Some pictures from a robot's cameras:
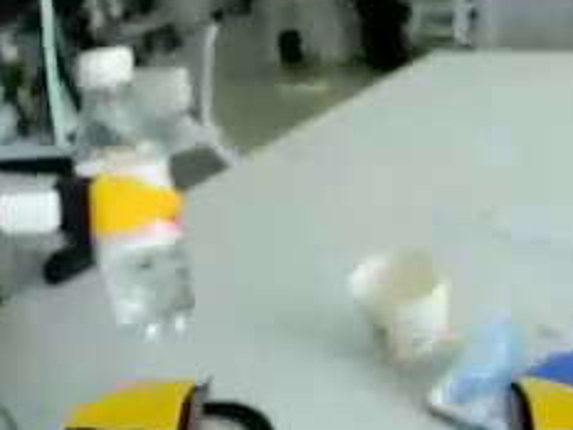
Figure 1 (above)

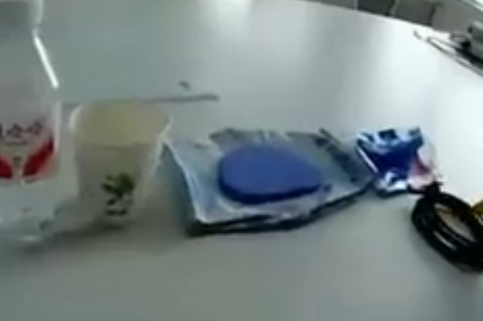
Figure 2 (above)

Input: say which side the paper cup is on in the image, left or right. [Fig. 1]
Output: right
